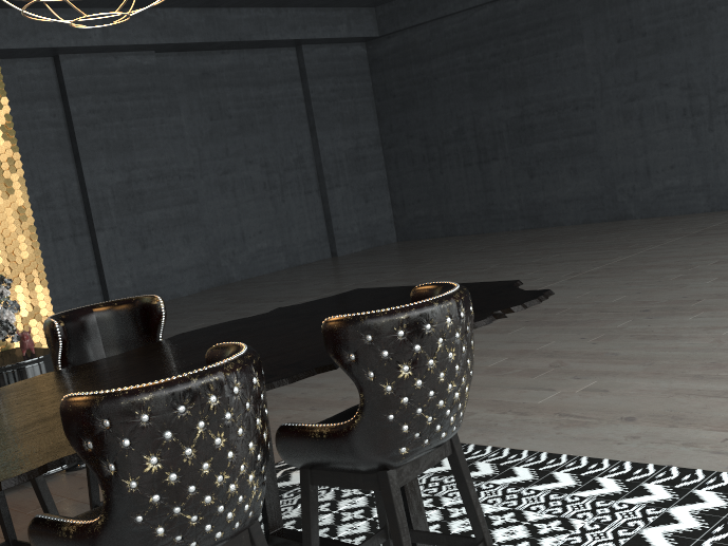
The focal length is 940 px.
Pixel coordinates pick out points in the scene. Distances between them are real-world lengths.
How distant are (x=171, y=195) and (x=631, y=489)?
1176 cm

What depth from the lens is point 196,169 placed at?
598 inches

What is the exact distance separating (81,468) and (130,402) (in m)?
3.88

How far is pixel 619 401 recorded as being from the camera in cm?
509

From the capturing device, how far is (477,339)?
7.42 metres

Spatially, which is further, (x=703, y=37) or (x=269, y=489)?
(x=703, y=37)

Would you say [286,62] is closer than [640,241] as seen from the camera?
No

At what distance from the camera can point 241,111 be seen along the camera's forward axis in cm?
1593

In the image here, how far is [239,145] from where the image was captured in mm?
15857

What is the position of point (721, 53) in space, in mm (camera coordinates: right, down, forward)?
(4984, -3063, 13464)

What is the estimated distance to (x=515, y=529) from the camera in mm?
3588

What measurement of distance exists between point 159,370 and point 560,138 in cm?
1321

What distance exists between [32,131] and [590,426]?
10654 millimetres

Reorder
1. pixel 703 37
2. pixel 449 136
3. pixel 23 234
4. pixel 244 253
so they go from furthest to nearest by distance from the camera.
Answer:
1. pixel 449 136
2. pixel 244 253
3. pixel 703 37
4. pixel 23 234

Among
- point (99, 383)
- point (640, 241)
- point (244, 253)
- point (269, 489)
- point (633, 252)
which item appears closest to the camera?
point (99, 383)

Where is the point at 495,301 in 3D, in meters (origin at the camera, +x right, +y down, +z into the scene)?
(0.46, 0.10, 3.32)

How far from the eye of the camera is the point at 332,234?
56.3 feet

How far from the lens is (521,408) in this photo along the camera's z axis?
5.27 m

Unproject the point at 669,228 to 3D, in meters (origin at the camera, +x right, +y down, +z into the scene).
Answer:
(4.09, -0.59, 12.79)

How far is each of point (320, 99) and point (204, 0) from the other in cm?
347

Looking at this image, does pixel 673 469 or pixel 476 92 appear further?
pixel 476 92

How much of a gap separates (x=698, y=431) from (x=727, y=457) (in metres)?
0.40

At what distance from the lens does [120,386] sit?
114 inches
